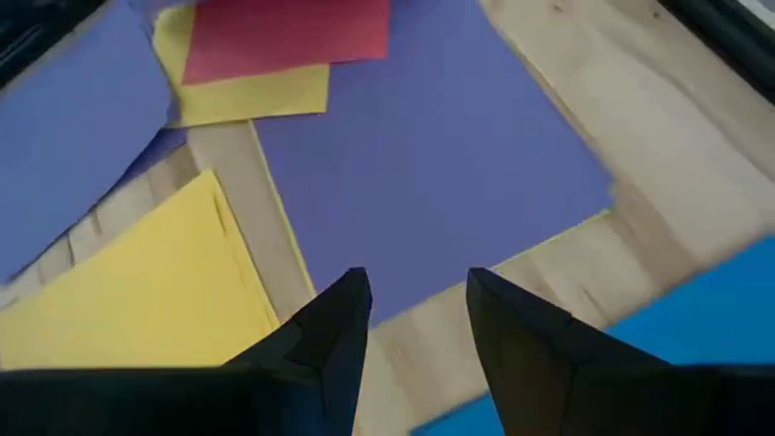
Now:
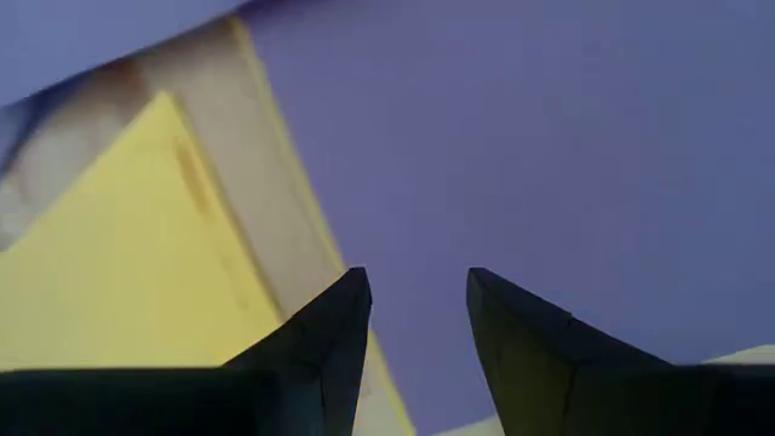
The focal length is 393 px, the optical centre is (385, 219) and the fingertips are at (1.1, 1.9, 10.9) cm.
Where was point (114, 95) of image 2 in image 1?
[175, 170]
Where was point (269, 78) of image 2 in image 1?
[267, 160]
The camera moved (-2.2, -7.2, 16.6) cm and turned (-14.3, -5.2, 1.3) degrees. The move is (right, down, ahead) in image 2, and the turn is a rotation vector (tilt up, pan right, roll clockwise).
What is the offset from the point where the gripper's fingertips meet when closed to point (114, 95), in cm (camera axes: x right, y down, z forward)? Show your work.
In image 1: (175, 170)
Lens distortion: small
Corrected for the turn = (175, 170) rotated by (14.3, 5.2, -1.3) degrees = (205, 74)
Parallax in x = 205 − 114 = 91 px
Pixels from centre = 205 − 385 = -180 px
Depth = (focal length × move right − pixels from centre × move ahead) / parallax = (393 × (-2.2) − (-180) × 16.6) / 91 = (-864.6 − (-2988)) / 91 = 2123.4 / 91 = 23.3 cm
Right of the camera ≈ -16.3 cm
Down from the camera ≈ -7.5 cm
Offset = (right, down, depth) − fingertips = (-16.3, -7.5, 23.3) − (1.1, 1.9, 10.9) = (-17.4, -9.4, 12.4) cm
Would closing now pinch that exact spot? no
